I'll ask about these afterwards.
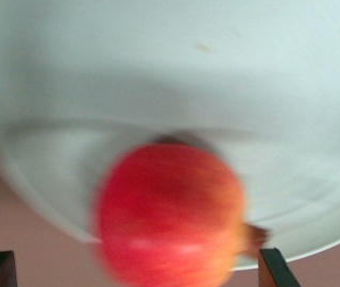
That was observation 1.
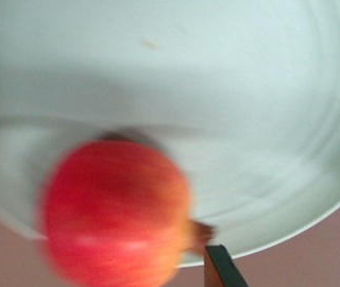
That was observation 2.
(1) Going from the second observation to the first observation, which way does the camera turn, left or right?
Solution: left
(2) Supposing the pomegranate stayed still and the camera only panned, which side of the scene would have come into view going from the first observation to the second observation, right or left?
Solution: right
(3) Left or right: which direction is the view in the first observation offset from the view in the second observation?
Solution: left
